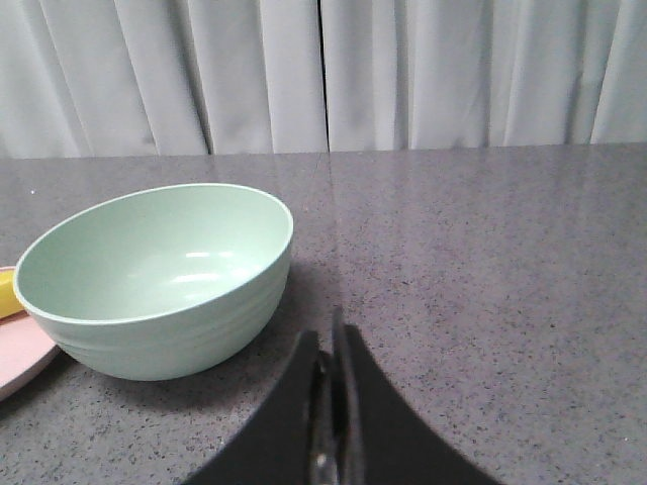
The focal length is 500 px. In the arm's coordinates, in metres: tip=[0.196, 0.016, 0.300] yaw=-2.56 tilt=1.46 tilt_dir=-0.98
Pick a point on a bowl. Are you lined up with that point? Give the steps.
Bowl: pixel (153, 278)
Where the gripper would land if it went straight down: below the image
Gap right in the image ≈ -0.174 m
Gap up in the image ≈ 0.300 m
Image right, in the arm's axes = (cos(yaw), sin(yaw)) = (cos(-2.56), sin(-2.56)) = (-0.836, -0.549)
Image up, in the arm's axes = (-sin(yaw), cos(yaw)) = (0.549, -0.836)
Move = gap right · image right + gap up · image up = -0.174 · (-0.836, -0.549) + 0.300 · (0.549, -0.836) = (0.310, -0.155) m
New position = tip + move = (0.196, 0.016) + (0.310, -0.155) = (0.506, -0.139) m
Distance to move = √(0.310² + (-0.155)²) = 0.347 m
Lined up (within 0.02 m)? 0.347 ≥ 0.02, so no
